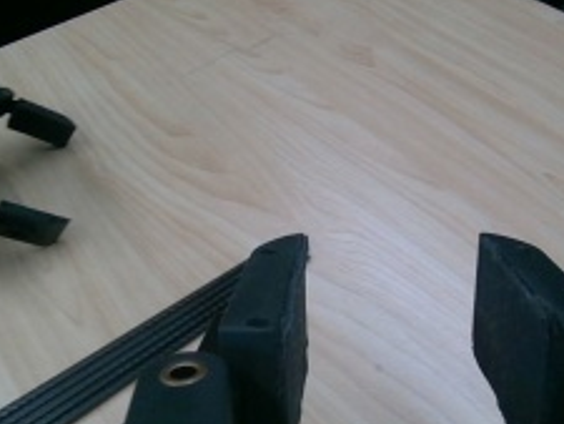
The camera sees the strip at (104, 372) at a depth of 29.8 cm.
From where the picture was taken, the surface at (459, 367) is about 27.6 cm away.
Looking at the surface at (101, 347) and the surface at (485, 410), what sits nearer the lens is the surface at (485, 410).
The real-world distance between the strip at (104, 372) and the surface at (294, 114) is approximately 22.9 cm.
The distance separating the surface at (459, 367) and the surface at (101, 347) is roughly 19.6 cm.
